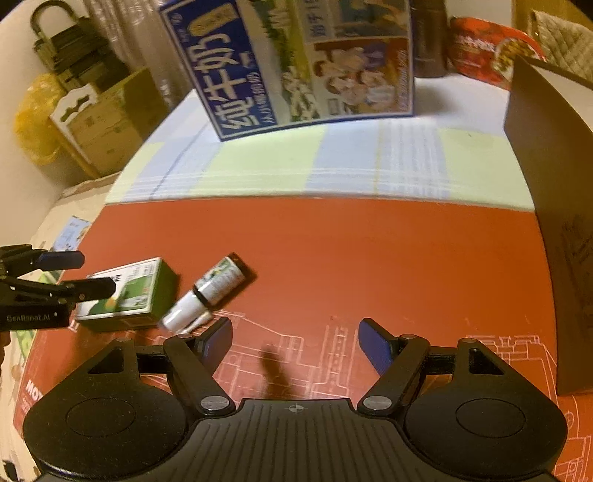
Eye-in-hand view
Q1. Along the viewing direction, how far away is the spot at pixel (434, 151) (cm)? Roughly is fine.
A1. approx. 27 cm

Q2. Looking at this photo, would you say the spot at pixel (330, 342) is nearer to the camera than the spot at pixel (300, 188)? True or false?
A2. true

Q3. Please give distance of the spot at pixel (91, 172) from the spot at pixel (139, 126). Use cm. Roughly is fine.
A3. approx. 43 cm

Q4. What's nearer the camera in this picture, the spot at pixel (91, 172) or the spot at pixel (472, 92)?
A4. the spot at pixel (472, 92)

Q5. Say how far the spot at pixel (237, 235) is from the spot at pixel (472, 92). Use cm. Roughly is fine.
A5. approx. 44 cm

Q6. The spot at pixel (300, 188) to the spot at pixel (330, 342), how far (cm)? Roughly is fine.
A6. approx. 16 cm

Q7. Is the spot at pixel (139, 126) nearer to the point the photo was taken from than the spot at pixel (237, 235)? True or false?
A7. false

